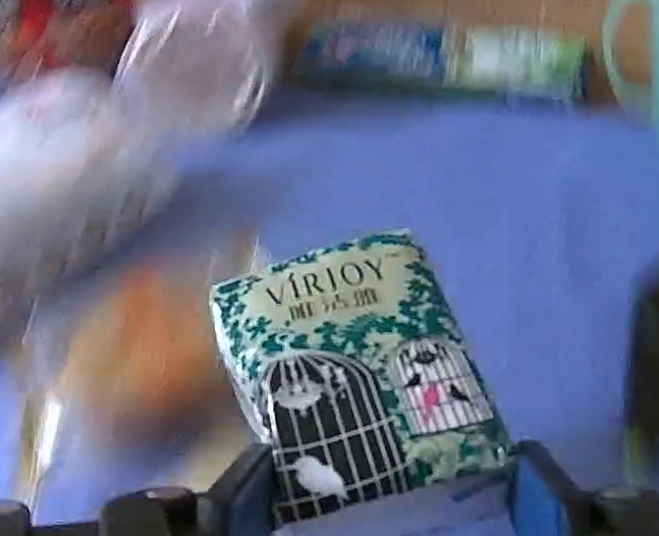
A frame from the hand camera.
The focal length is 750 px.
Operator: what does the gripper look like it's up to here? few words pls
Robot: picking up or moving a tissue pack
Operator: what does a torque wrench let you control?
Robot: how tightly a fastener is turned
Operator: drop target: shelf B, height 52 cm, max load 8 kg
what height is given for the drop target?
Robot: 52 cm
Operator: Distance of the blue tablecloth seen at column 514, row 197 from the lens? Reply in plain English.
Robot: Around 34.5 cm.
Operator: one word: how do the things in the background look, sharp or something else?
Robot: Blurry
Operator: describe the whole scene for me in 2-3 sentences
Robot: A gripper's dark jaws are at the bottom of the view, around a Virjoy pack printed with green leaves and birdcages. Below it is a blue surface, with blurry plastic-wrapped items on the left and a long blue, white and green item near the top. Something dark is partly visible at the right edge.
Operator: Estimate the camera's range to the spot seen at column 443, row 54. Reply in plain English.
Robot: 46.7 cm from the camera.
